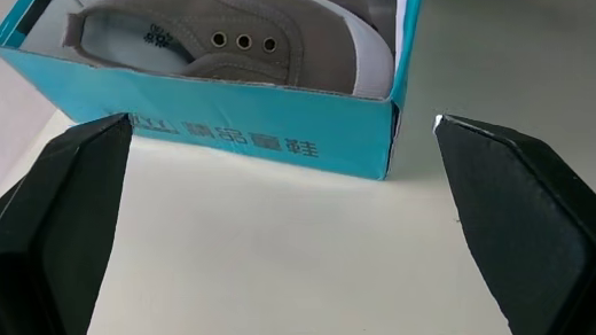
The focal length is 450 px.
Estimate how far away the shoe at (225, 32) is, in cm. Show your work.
Physical size: about 16.4 cm
Edges: (70, 15), (388, 50)
Size in the image = sqrt((388 - 70)^2 + (50 - 15)^2) = 320 px
Distance = focal length * physical size / size in the image = 450 * 16.4 / 320 = 23.1 cm
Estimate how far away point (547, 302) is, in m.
0.067
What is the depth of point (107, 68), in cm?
22.8
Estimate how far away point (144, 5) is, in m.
0.239
